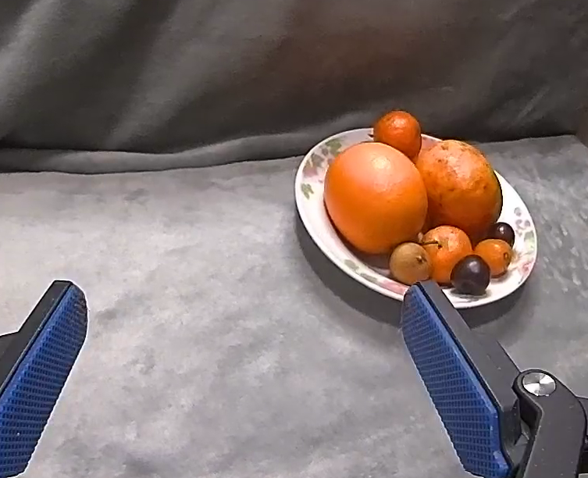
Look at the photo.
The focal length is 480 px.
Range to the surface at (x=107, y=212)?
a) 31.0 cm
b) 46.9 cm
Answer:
a
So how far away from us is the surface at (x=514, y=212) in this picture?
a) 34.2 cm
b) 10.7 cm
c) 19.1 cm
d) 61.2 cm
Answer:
a
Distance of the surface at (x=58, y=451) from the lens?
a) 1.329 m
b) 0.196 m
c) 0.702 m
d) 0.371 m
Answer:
b
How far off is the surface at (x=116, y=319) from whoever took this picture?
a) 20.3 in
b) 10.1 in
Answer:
b
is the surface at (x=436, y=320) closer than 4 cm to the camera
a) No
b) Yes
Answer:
a
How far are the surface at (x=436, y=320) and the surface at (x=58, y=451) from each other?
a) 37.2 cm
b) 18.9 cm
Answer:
b
